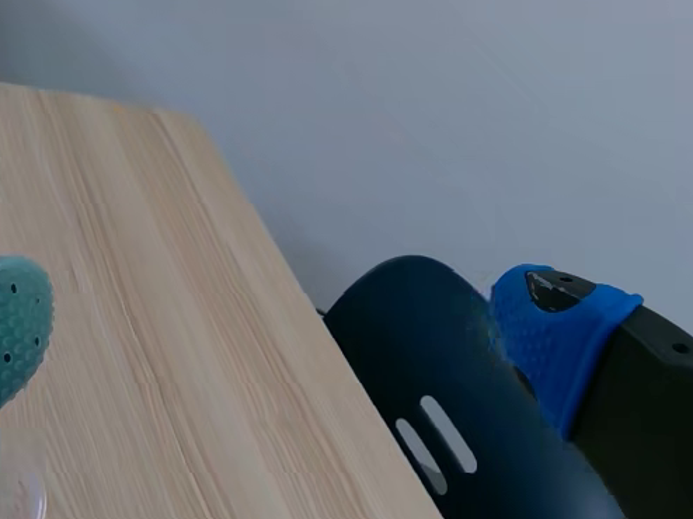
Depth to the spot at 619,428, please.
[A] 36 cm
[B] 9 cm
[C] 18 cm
B
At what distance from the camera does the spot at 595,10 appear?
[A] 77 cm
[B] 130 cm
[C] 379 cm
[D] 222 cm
A
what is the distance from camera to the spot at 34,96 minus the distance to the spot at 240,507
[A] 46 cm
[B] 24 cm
B
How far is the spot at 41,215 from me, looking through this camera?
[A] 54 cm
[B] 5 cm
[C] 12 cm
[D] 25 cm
A
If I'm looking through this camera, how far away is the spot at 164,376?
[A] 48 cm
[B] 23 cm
A
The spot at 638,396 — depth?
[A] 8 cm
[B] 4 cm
A
